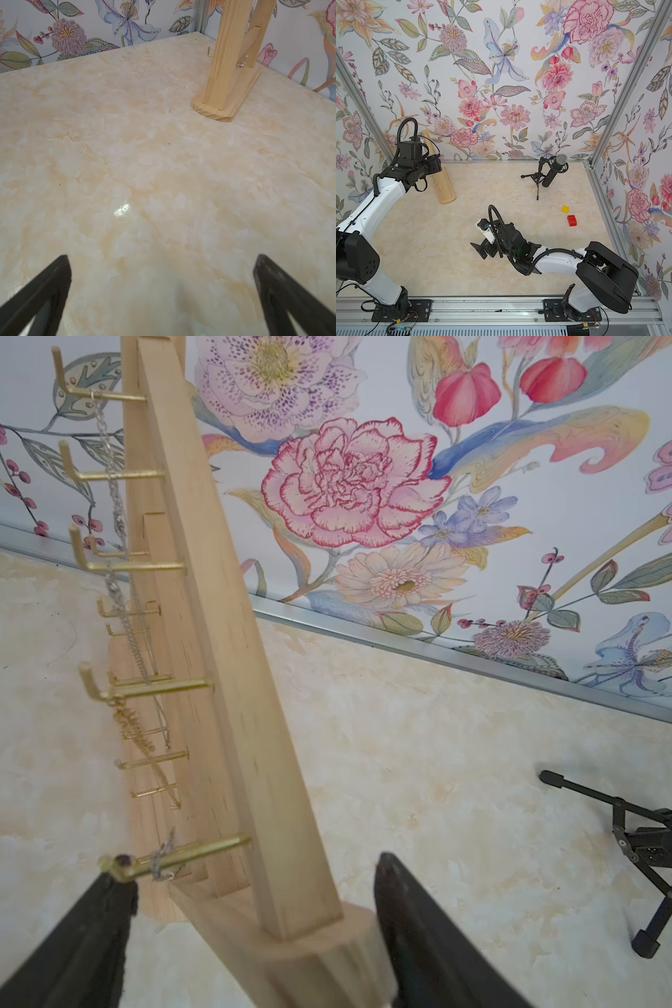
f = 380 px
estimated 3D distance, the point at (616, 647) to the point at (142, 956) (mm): 604
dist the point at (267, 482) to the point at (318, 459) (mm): 50
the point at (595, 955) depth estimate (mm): 441
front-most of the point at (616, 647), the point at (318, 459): point at (318, 459)
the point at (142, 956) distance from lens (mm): 266
